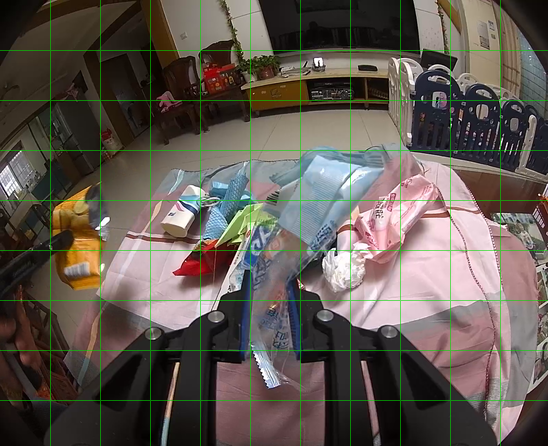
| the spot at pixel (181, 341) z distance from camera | 6.6 cm |
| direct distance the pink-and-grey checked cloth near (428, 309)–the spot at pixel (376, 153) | 31.0 cm |
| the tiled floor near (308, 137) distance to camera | 153.1 cm |
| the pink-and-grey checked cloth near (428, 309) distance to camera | 17.2 cm |
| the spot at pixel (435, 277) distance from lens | 19.4 cm |
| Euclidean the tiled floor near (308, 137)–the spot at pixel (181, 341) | 165.7 cm |
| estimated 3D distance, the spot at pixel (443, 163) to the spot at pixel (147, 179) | 246.9 cm |
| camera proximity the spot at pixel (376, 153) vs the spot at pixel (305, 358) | The spot at pixel (305, 358) |
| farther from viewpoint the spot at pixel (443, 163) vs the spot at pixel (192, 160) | The spot at pixel (192, 160) |
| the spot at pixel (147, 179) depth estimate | 177.8 cm |
